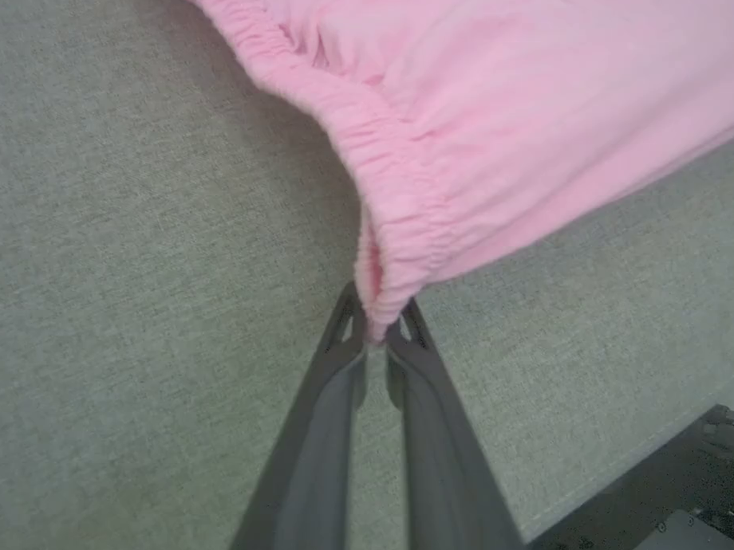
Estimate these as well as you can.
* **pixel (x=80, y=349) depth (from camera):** 13.4cm.
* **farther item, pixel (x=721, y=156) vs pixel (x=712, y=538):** Pixel (x=712, y=538).
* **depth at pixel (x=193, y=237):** 14.5cm.
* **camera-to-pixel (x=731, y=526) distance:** 36.5cm.
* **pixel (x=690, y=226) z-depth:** 18.8cm.
